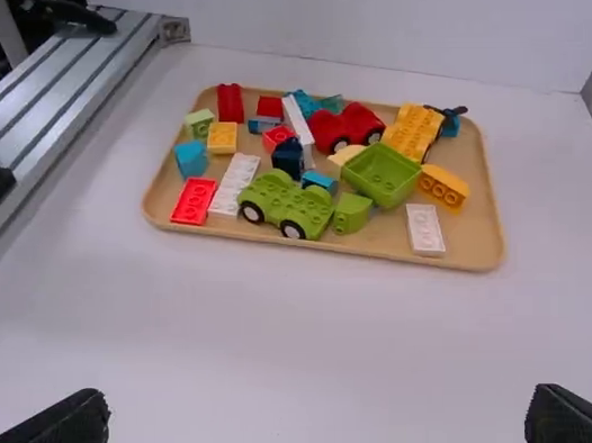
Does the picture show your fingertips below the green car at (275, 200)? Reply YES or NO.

YES

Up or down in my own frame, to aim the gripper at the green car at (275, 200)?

down

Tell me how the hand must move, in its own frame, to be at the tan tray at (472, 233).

164 mm right, 119 mm down, 367 mm forward

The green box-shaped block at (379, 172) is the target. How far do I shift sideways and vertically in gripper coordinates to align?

67 mm right, 64 mm down

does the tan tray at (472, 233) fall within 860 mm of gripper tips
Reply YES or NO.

YES

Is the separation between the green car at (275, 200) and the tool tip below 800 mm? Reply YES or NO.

YES

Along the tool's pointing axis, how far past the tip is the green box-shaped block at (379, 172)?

412 mm

